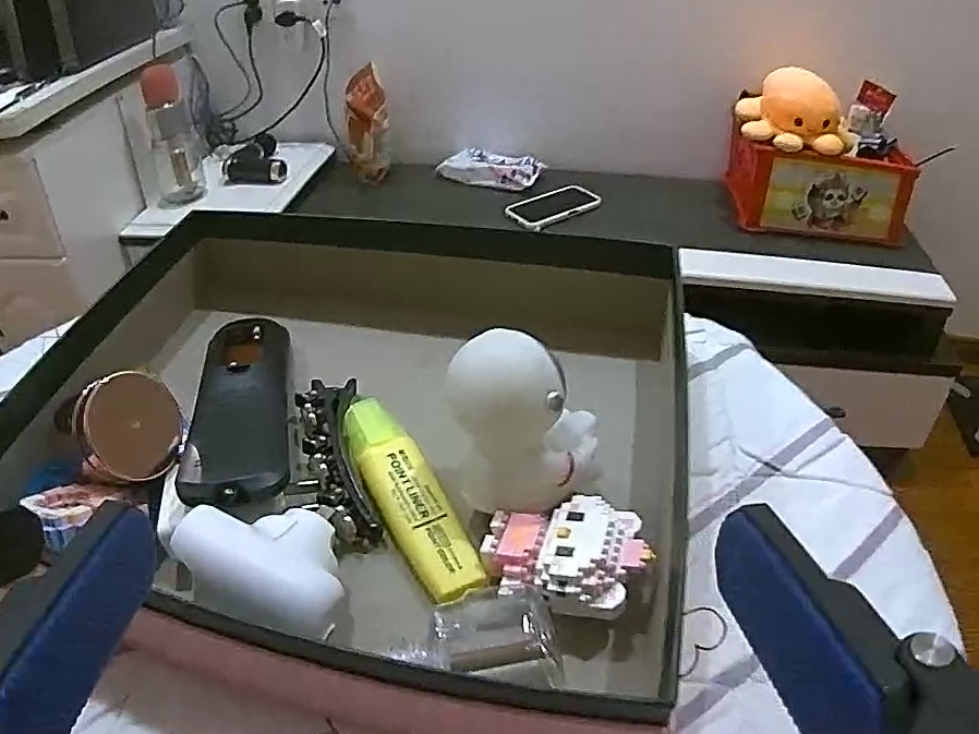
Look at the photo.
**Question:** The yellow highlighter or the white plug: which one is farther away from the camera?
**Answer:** Looks like the yellow highlighter.

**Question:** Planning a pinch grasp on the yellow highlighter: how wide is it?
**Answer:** Probably around 26 mm.

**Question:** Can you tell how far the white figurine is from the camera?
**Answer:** About 232 mm.

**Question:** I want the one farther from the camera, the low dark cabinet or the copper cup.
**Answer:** The low dark cabinet.

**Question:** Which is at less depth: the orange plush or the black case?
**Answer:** The black case is closer.

